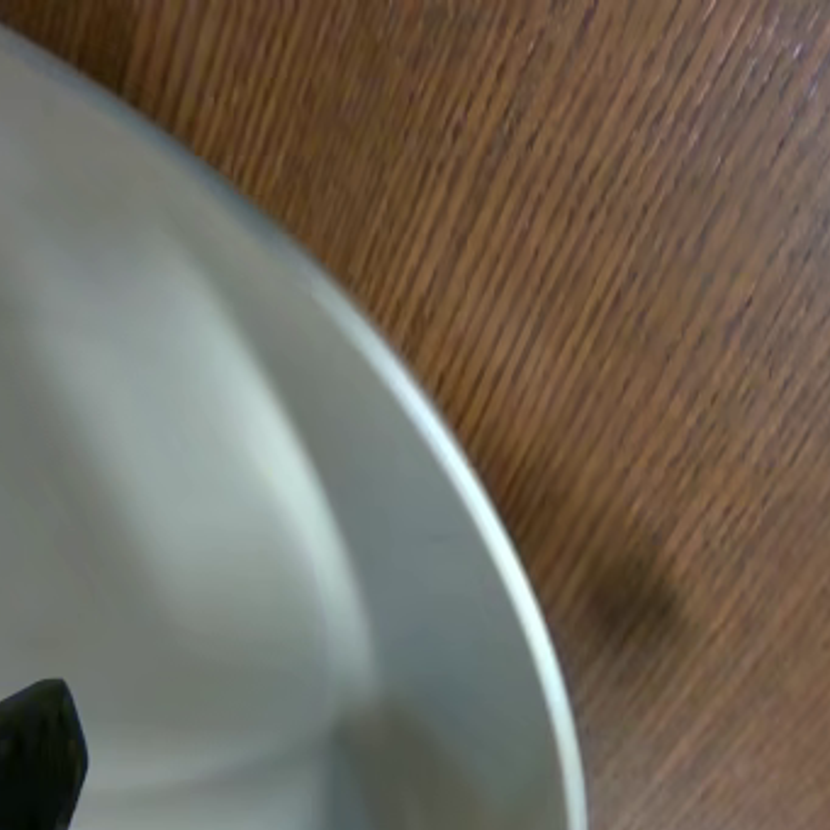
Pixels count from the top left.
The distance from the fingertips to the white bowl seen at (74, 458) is 84 mm.
